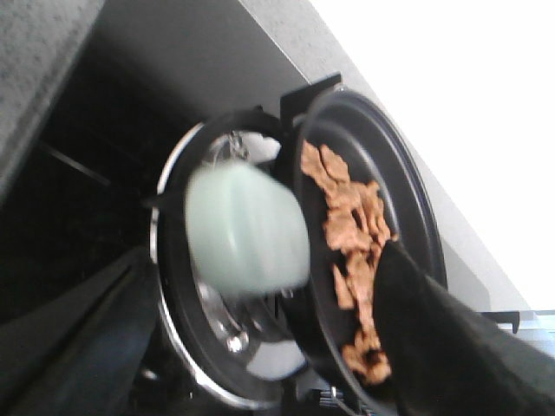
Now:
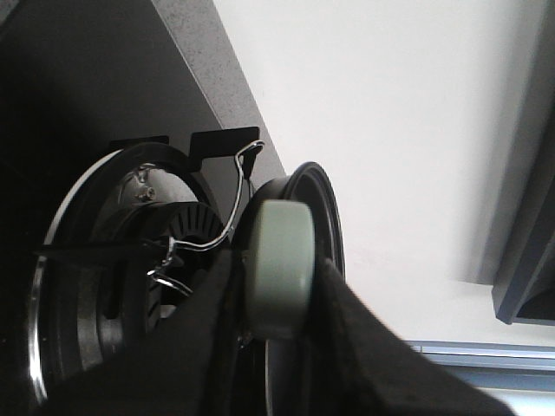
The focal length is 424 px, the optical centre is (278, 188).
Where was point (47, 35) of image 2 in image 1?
[130, 26]
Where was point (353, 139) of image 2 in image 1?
[472, 77]
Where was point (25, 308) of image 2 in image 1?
[145, 253]
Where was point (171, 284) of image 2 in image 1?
hidden
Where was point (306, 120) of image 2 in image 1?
[413, 69]
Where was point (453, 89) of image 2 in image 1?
out of view
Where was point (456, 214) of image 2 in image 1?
out of view
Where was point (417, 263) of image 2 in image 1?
out of view
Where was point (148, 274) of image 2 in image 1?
hidden
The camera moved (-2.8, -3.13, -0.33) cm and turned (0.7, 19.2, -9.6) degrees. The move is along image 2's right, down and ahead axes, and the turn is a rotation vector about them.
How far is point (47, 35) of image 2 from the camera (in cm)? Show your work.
In image 1: (130, 26)
Lens distortion: small
Corrected for the turn = (130, 26) rotated by (-0.7, -19.2, 9.6) degrees = (-19, -38)
Parallax in y = -38 − 35 = -73 px
Pixels from centre = -38 − 188 = -226 px
Depth = (focal length × move down − pixels from centre × move ahead) ÷ parallax = (424 × (-3.13) − (-226) × (-0.33)) ÷ (-73) = (-1327.12 − 74.58) ÷ (-73) = -1401.7 ÷ (-73) = 19.2 cm
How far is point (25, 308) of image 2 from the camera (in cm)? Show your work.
In image 1: (145, 253)
Lens distortion: small
Corrected for the turn = (145, 253) rotated by (-0.7, -19.2, 9.6) degrees = (-49, 230)
Parallax in y = 230 − 308 = -78 px
Pixels from centre = 230 − 188 = 42 px
Depth = (focal length × move down − pixels from centre × move ahead) ÷ parallax = (424 × (-3.13) − 42 × (-0.33)) ÷ (-78) = (-1327.12 − (-13.86)) ÷ (-78) = -1313.26 ÷ (-78) = 16.8 cm
